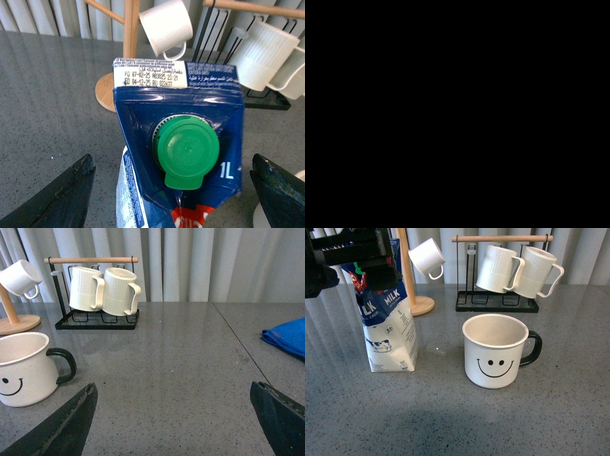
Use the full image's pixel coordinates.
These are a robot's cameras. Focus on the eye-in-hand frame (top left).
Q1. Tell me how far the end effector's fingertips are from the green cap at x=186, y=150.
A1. Around 2.2 centimetres, I'd say.

